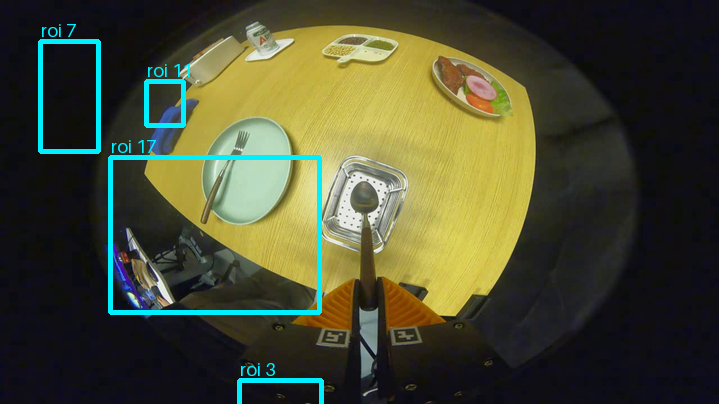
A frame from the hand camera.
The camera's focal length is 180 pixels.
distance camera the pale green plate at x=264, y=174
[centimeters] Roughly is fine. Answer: ~28 cm
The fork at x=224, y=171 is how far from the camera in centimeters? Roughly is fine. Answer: ~27 cm
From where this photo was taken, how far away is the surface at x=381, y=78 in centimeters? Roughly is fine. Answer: ~27 cm
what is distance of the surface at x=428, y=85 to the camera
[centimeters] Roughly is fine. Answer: ~27 cm
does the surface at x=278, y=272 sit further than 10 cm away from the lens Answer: Yes
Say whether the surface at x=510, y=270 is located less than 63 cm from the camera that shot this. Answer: Yes
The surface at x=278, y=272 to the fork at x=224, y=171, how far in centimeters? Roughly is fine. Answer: ~24 cm
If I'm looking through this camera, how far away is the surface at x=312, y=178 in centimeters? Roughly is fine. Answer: ~28 cm
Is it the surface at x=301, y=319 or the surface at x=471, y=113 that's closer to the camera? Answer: The surface at x=301, y=319
